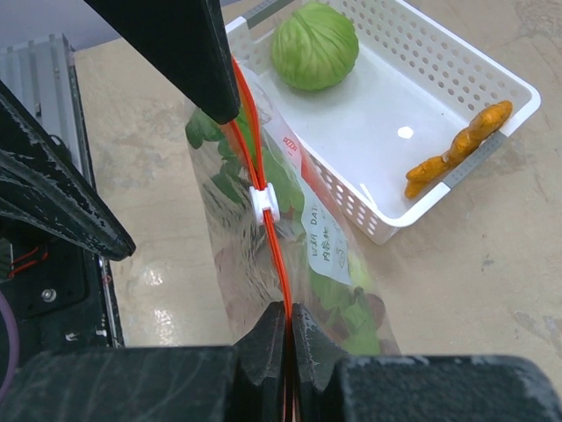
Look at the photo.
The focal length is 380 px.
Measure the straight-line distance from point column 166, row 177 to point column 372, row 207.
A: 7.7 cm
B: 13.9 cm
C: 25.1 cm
C: 25.1 cm

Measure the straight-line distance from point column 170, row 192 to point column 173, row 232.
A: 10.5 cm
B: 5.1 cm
B: 5.1 cm

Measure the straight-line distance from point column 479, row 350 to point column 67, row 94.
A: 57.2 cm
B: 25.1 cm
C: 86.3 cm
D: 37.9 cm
A: 57.2 cm

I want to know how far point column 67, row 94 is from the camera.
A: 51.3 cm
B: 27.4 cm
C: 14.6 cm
A: 51.3 cm

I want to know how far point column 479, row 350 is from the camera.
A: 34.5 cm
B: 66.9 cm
A: 34.5 cm

